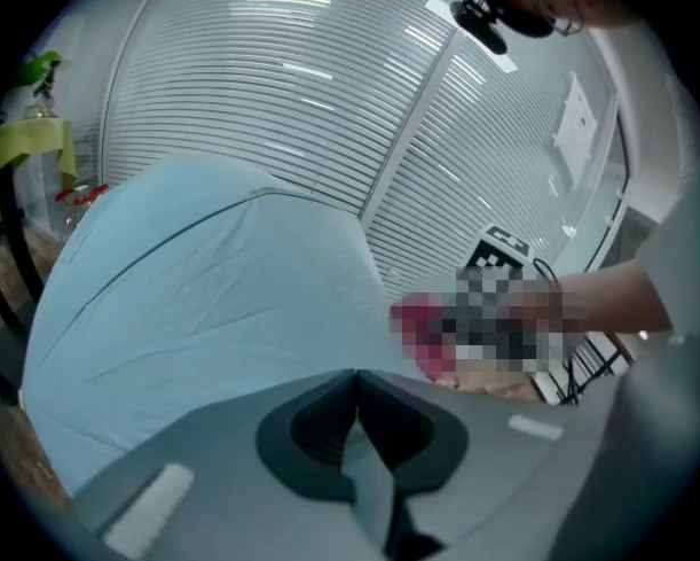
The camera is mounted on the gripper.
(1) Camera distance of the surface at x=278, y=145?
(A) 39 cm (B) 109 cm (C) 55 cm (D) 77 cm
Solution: A
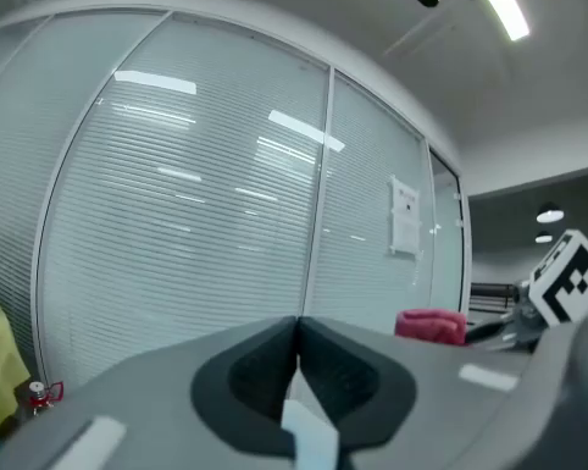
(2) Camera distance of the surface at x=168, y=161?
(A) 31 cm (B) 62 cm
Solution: B
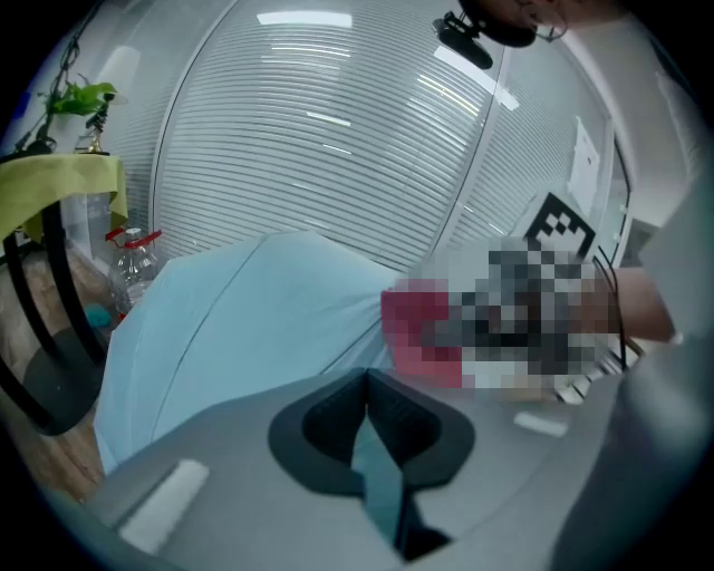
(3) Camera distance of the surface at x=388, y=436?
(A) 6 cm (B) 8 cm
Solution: B
